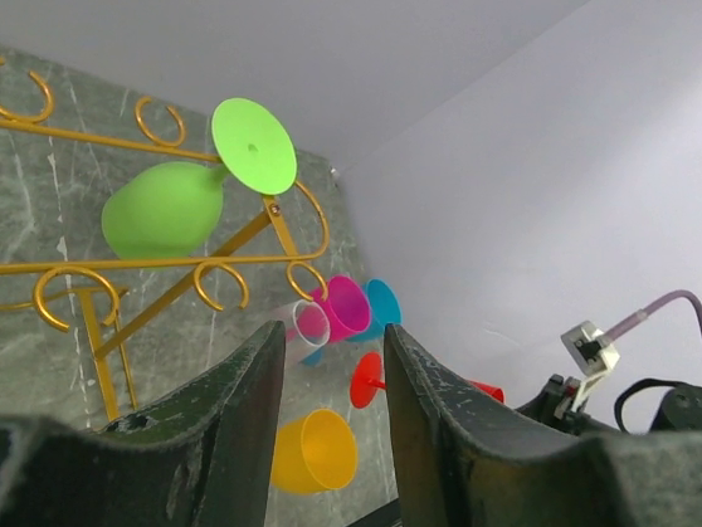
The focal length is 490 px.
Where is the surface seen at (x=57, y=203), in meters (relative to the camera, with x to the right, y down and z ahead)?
(-0.355, -0.073, 0.582)

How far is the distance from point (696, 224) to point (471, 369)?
0.428 meters

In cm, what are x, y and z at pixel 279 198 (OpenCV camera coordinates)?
(-13.4, -12.3, 92.5)

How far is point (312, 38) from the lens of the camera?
763 mm

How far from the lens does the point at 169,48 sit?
2.307 feet

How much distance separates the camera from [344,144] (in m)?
1.068

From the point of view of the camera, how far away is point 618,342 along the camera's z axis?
77.9 centimetres

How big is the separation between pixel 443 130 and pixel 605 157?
31.3 centimetres

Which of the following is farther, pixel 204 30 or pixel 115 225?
pixel 204 30

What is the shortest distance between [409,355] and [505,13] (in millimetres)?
864

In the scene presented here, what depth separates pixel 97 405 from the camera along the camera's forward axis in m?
0.517

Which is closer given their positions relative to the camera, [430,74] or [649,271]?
[649,271]

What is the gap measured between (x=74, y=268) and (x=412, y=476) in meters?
0.180

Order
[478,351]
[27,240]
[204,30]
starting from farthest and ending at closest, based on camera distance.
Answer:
[478,351] > [204,30] > [27,240]

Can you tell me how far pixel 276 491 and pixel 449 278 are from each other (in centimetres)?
51.3

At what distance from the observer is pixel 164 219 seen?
1.263 ft

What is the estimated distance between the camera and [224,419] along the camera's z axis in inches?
3.00

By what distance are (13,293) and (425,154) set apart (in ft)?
2.539

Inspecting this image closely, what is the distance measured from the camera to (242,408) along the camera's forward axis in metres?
0.086

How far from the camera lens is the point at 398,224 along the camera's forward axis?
3.449ft

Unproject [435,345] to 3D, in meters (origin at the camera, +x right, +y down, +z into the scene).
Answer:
(0.167, 0.161, 0.972)

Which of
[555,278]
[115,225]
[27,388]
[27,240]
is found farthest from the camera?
[555,278]

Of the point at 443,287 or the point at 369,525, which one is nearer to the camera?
the point at 369,525
